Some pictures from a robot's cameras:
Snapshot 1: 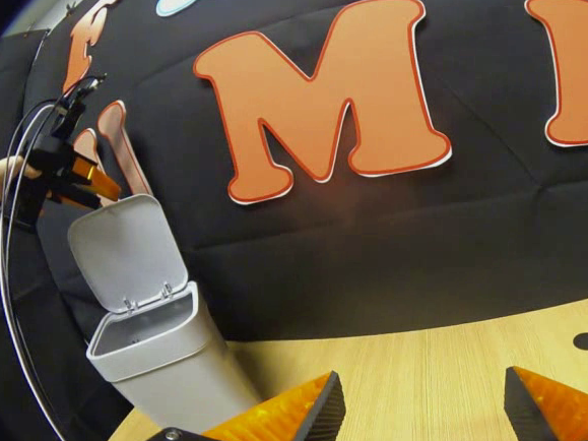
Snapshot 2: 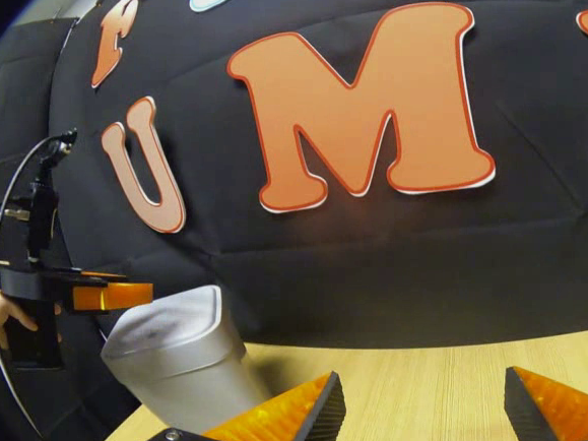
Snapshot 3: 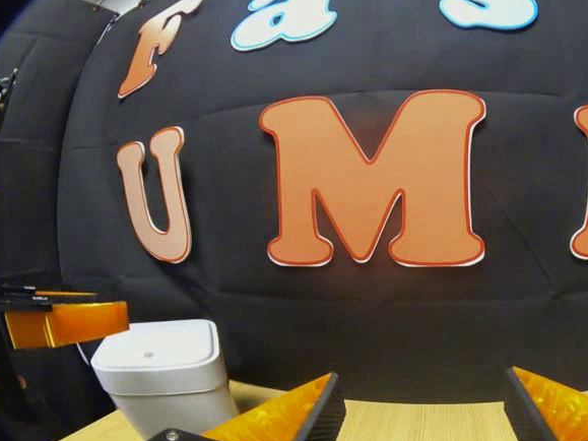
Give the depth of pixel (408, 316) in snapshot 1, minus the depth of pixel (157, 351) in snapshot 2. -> 229 mm
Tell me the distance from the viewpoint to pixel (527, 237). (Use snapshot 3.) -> 417 mm
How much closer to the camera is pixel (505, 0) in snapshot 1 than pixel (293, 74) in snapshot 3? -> 240 mm
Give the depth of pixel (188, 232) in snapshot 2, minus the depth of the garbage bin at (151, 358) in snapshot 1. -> 306 mm
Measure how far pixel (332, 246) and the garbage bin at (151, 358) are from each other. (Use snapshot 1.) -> 373 mm
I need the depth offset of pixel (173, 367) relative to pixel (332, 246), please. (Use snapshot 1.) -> -177 mm
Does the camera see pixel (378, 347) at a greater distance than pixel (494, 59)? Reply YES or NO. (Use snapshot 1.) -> YES
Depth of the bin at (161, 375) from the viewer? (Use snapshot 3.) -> 376 mm
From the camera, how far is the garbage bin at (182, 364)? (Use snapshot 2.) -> 386 mm
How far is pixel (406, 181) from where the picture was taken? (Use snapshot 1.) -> 484 mm
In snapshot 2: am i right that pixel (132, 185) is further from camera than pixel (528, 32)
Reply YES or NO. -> YES
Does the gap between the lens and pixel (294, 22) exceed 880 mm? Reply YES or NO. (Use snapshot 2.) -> NO
